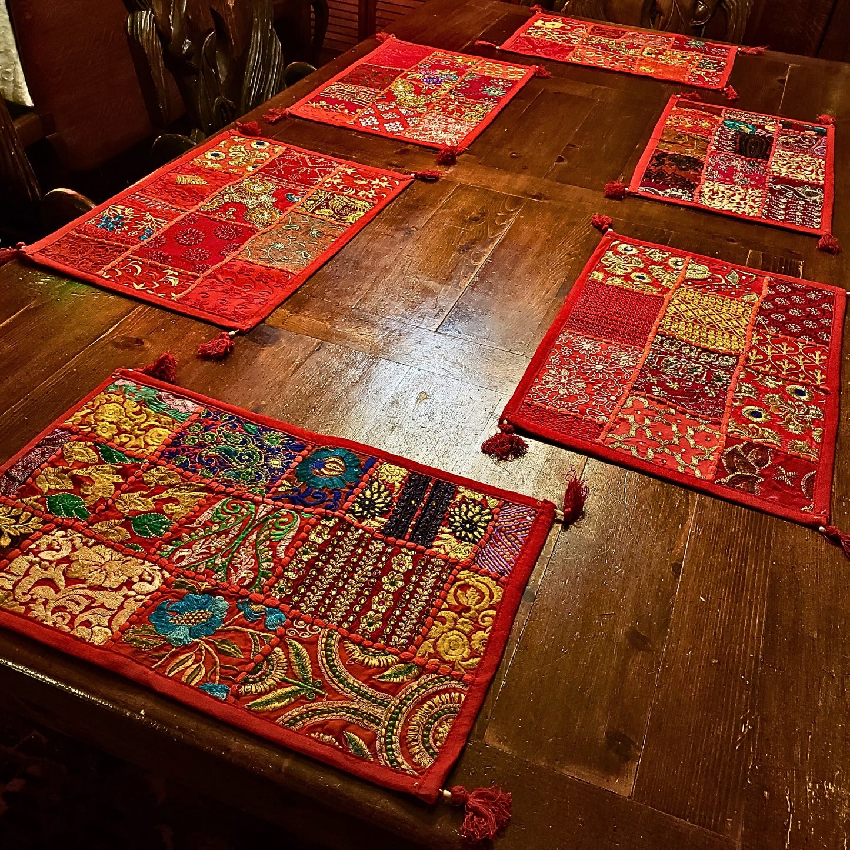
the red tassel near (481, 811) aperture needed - 0.05m
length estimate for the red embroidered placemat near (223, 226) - 0.49m
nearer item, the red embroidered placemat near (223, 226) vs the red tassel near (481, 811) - the red tassel
